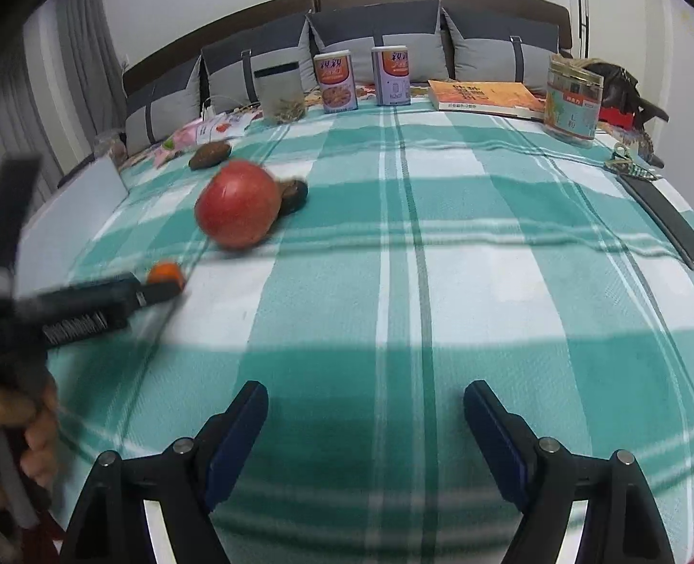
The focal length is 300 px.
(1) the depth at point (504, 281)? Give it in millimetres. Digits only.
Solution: 160
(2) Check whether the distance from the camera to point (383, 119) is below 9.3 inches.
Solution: no
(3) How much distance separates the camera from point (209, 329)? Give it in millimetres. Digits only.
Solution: 171
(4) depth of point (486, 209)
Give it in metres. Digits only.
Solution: 0.210
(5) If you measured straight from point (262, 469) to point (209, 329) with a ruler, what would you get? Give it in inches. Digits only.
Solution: 3.8
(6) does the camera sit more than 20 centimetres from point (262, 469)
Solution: no
